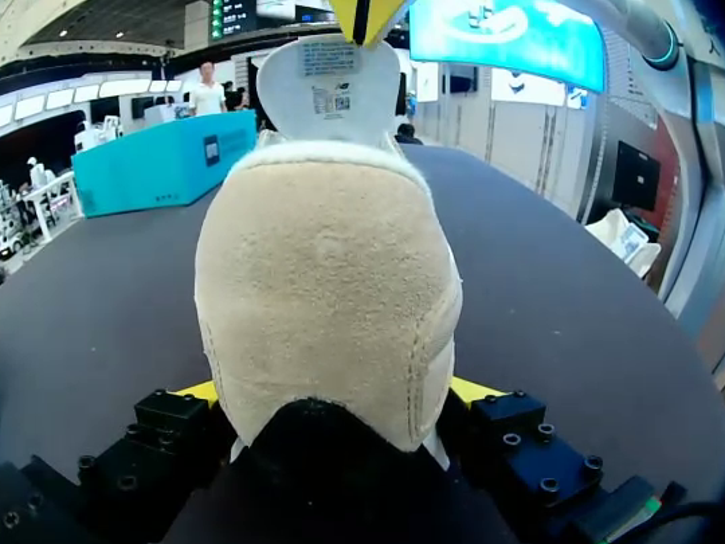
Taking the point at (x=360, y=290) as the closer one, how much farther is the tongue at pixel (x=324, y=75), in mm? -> About 55 millimetres further away.
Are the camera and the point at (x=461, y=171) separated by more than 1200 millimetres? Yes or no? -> No
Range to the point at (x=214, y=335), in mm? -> Around 64 millimetres.
